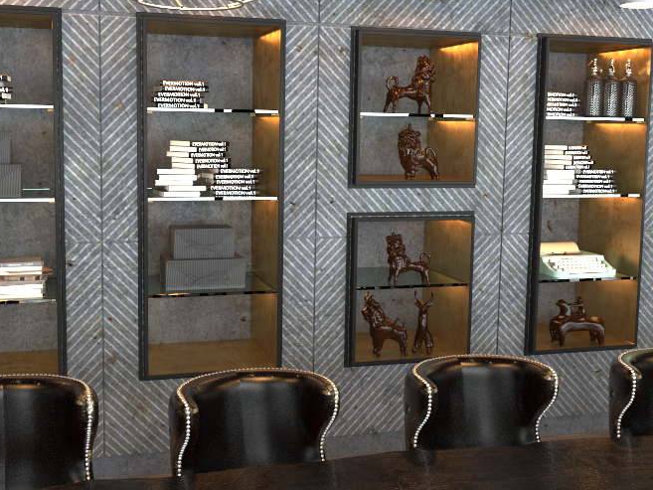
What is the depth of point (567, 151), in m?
5.216
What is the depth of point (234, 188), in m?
4.645
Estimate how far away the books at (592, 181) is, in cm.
531.1
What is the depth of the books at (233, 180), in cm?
471.6
